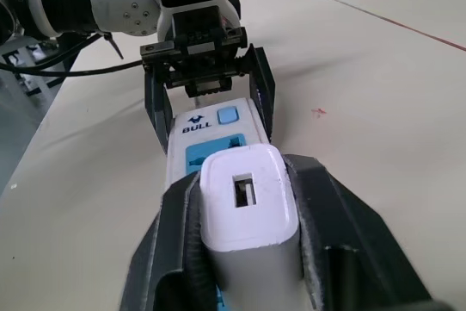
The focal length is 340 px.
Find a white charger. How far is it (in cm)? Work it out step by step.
Pixel: (250, 222)
Opposite edges: (205, 245), (298, 233)
Size in pixels = sqrt((298 - 205)^2 + (245 - 233)^2) = 94 px
Real size ≈ 2.0 cm
Depth = focal length * real size / size in pixels = 340 * 2.0 / 94 = 7.2 cm
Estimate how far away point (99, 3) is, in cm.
26.8
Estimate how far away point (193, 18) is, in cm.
23.3
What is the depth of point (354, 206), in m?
0.068
